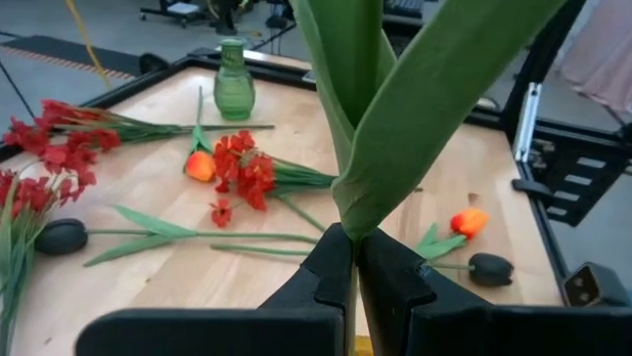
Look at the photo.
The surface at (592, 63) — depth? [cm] 335.9 cm.
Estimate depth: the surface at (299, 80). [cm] 74.8 cm.
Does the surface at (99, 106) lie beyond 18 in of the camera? Yes.
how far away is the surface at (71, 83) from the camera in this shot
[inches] 104.2 in.
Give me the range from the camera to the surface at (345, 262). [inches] 2.9 in.
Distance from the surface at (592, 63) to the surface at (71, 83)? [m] 4.864 m.
